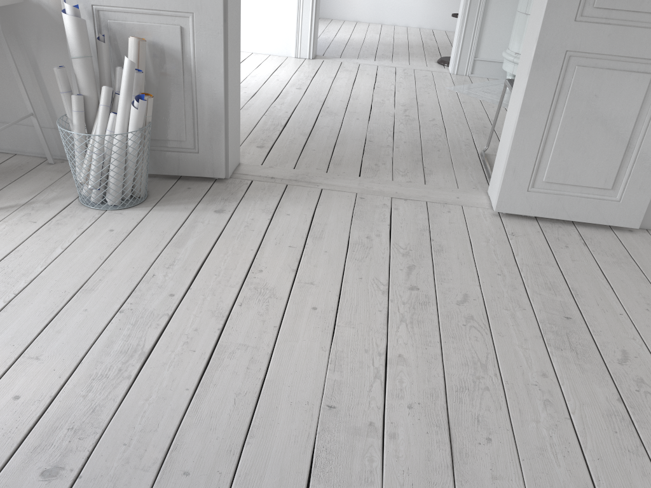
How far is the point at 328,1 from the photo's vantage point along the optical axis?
7767 mm

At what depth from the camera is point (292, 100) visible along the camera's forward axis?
414cm

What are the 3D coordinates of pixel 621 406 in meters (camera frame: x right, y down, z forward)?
(0.85, 0.47, 1.62)

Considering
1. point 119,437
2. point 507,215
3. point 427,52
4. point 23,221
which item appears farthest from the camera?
point 427,52

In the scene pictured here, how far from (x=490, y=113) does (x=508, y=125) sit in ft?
5.61

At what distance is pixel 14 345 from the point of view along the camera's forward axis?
1.64 meters

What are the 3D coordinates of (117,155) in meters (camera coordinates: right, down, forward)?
(-0.87, -0.36, 2.35)

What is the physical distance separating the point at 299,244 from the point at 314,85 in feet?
8.55

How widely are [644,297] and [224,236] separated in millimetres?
1655

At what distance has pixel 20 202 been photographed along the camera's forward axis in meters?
2.42

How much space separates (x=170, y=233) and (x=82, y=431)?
1026 millimetres

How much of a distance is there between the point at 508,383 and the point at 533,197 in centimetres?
120

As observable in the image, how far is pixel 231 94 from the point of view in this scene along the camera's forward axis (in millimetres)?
2662

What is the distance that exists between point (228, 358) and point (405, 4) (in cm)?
712

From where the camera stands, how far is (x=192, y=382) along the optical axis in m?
1.57

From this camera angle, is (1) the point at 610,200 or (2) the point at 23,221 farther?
(1) the point at 610,200

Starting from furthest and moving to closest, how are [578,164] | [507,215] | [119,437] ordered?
[507,215], [578,164], [119,437]

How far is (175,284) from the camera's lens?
1.98 m

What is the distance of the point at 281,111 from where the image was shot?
3.88m

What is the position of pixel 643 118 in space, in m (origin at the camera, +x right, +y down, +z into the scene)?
(1.34, -0.52, 2.39)

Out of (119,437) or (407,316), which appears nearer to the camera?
(119,437)

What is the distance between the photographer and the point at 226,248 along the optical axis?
2.22m

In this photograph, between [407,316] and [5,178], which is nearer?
[407,316]
